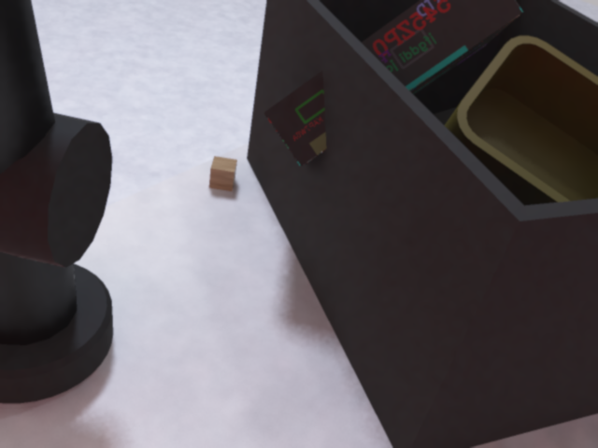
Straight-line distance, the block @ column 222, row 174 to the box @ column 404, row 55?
Around 242 millimeters, point to point.
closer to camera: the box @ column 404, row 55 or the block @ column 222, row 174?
The box sits closer.
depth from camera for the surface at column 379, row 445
Estimated at 440 millimeters.
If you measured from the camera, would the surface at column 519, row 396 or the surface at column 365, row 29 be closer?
Closer: the surface at column 519, row 396
